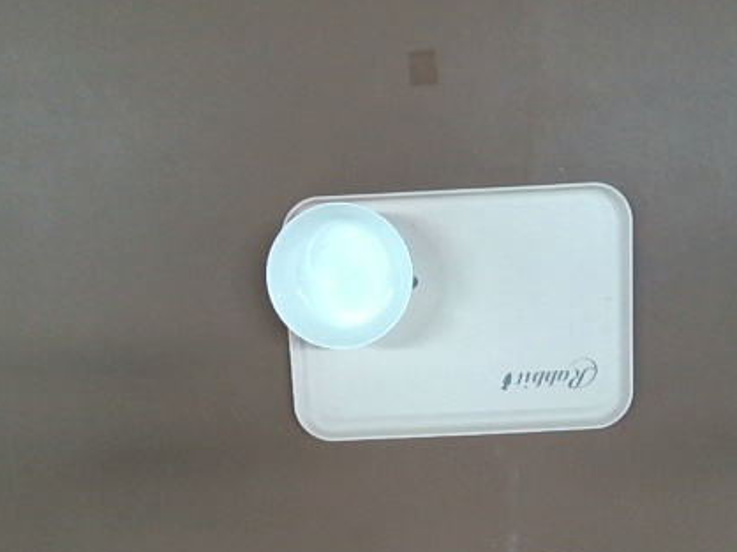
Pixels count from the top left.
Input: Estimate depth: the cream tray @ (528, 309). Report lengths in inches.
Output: 23.9 in.
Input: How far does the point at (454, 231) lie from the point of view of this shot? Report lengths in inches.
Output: 23.8 in.
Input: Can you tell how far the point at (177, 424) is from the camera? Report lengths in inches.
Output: 24.9 in.
